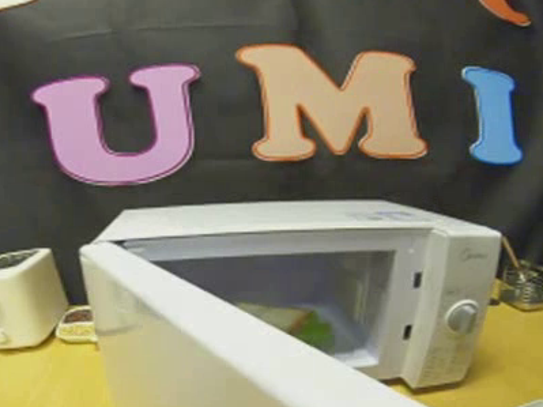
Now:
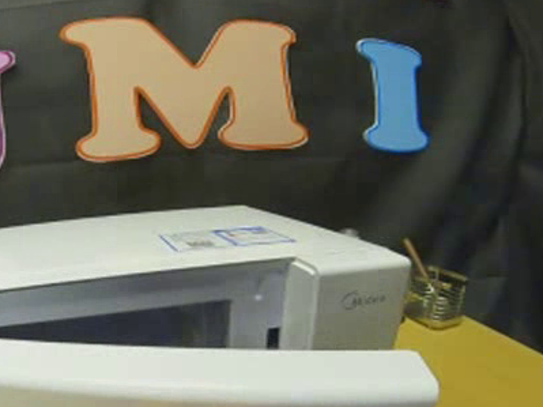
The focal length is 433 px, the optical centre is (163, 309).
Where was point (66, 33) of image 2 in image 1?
[240, 55]
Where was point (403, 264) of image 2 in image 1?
[501, 240]
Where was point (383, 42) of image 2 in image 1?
[483, 70]
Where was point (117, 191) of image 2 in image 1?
[279, 185]
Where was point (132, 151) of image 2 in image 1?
[295, 154]
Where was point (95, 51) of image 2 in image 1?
[265, 72]
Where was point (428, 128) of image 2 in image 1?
[521, 144]
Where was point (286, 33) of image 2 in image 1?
[407, 62]
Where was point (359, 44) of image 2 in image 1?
[464, 71]
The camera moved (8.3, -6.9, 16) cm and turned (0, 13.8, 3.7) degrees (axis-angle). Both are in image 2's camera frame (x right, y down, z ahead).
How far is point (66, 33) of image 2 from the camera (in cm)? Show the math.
In image 1: (240, 55)
Lens distortion: too large to triangulate
Estimated depth: about 49.3 cm
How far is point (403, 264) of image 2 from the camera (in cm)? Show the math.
In image 1: (501, 240)
Lens distortion: too large to triangulate
Estimated depth: about 24.1 cm
